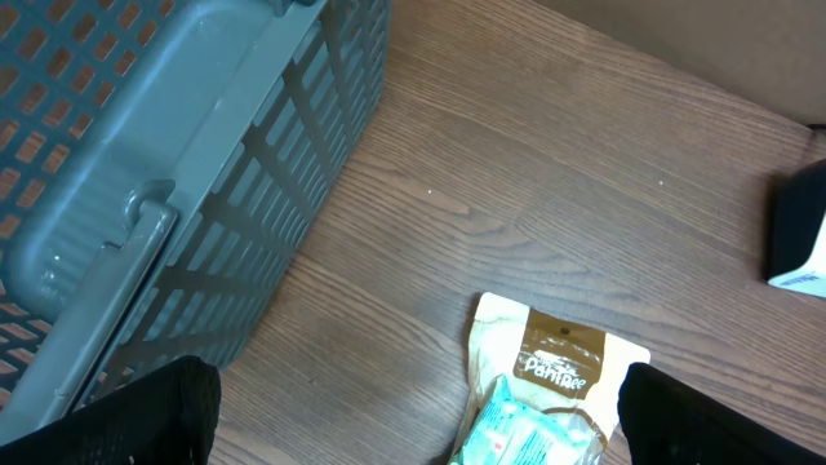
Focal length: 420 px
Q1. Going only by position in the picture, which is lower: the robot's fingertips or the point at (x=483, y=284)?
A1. The robot's fingertips.

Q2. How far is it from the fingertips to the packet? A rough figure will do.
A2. About 29 centimeters.

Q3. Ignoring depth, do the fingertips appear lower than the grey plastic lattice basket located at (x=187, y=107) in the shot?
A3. Yes.

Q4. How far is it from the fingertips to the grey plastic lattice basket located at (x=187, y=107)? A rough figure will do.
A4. About 43 centimeters.

